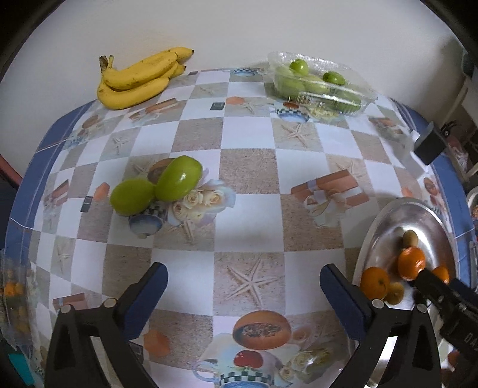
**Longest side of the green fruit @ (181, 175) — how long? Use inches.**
Around 2.0 inches

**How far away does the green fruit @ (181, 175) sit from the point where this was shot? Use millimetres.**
Around 165 millimetres

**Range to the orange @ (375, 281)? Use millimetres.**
Around 125 millimetres

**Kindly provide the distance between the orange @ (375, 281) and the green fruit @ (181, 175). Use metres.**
Around 0.207 metres

